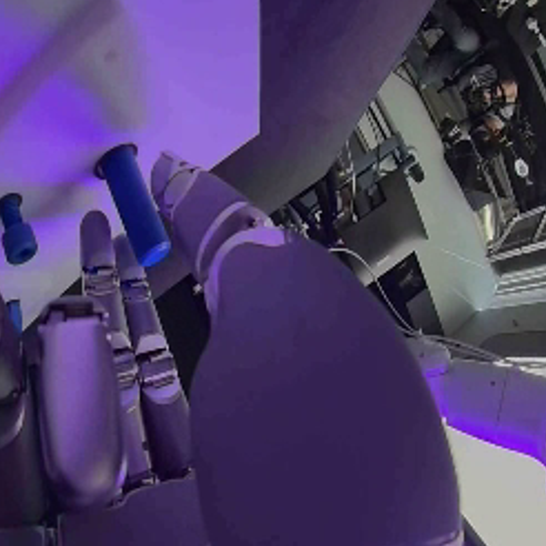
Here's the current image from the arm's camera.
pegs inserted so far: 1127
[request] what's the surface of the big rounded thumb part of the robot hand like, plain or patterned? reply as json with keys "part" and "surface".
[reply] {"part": "thumb", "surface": "plain and smooth"}
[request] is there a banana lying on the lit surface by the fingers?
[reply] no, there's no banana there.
[request] Let me know the depth of point x=167, y=54.
[reply] Its depth is about 100 millimeters.
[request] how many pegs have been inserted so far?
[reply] 1127 pegs
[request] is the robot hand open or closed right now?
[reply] the hand looks open, with its fingers extended and not closed around anything.
[request] Find the distance between the small blue peg @ x=134, y=203 and the camera.
[reply] Its depth is about 113 millimeters.
[request] Length of the straight line joining point x=61, y=271 and the small blue peg @ x=134, y=203?
[reply] 111 millimeters or so.
[request] In this picture, how far from the camera is point x=7, y=194?
[reply] Roughly 82 millimeters from the viewpoint.
